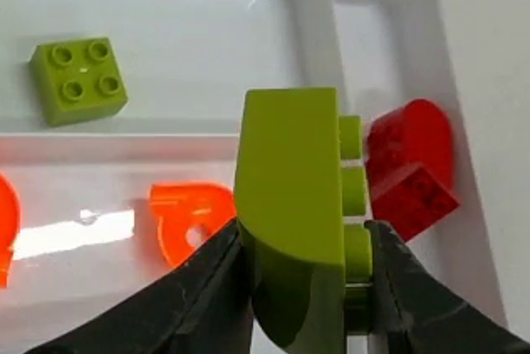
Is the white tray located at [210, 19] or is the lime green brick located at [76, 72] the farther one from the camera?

The white tray, it's more distant.

